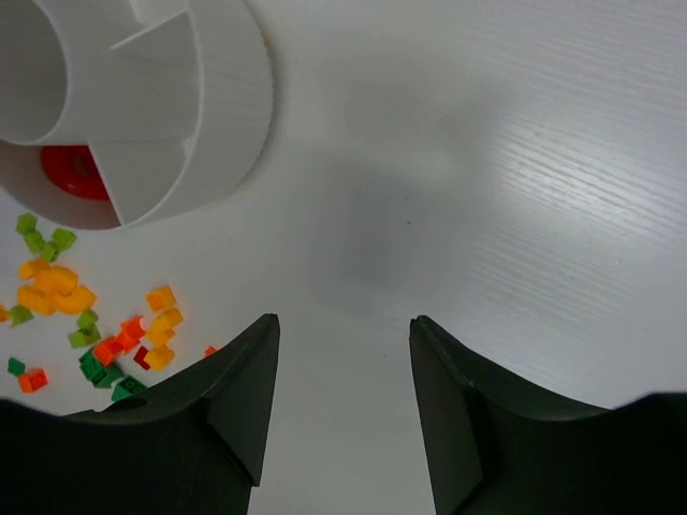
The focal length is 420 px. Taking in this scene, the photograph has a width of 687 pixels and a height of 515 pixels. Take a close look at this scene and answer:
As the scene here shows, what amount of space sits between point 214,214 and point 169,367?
5.57 inches

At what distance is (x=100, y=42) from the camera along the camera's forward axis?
0.575ft

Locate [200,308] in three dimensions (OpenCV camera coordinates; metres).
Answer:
(-0.115, 0.035, 0.322)

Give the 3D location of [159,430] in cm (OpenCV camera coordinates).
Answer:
(-2.5, 2.2, 5.4)

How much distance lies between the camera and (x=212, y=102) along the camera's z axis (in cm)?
18.2

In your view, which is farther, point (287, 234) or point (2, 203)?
point (2, 203)

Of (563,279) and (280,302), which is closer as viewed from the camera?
(563,279)

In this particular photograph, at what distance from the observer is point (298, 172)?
0.272m

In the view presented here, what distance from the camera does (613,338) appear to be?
250 millimetres

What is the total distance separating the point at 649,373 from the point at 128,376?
1.267 ft

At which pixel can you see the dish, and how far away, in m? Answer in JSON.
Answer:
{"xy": [225, 97], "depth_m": 0.192}

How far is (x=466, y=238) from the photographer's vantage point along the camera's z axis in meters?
0.257

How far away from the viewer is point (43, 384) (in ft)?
1.272

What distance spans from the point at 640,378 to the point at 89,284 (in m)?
0.404

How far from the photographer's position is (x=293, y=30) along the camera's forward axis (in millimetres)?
249

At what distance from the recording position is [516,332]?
0.865 ft

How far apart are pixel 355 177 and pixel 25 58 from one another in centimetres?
17.7

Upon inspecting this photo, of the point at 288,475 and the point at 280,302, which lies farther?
the point at 288,475
